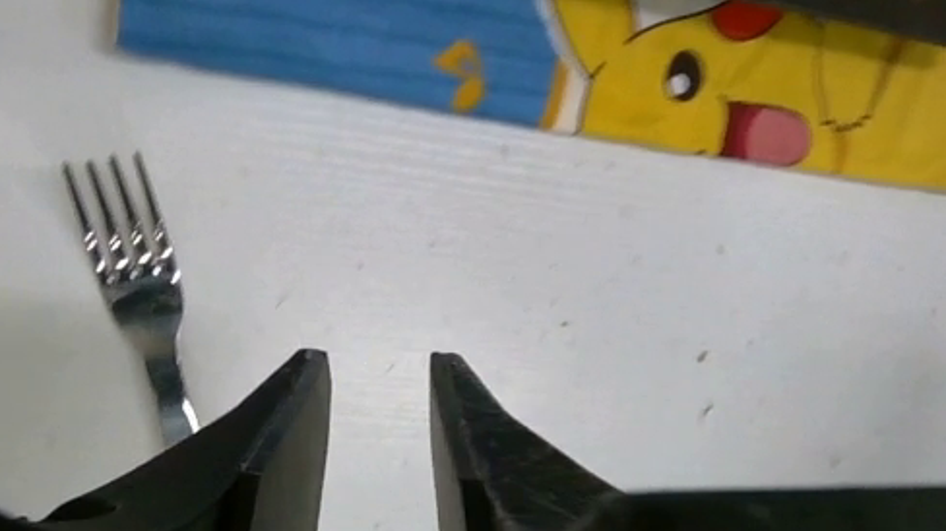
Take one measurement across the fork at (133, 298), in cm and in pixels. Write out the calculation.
Real size ≈ 2.3 cm
Endpoints: (109, 307), (178, 284)
Size in the image = √((178 − 109)² + (307 − 284)²) = 73 px
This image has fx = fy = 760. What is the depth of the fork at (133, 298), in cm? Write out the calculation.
Depth = focal length × real size / size in the image = 760 × 2.3 / 73 = 23.9 cm
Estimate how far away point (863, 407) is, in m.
0.359
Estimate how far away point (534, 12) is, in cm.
25.0
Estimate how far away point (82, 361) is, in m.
0.243
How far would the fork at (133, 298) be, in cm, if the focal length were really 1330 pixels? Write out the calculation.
Depth = focal length × real size / size in the image = 1330 × 2.3 / 73 = 41.9 cm
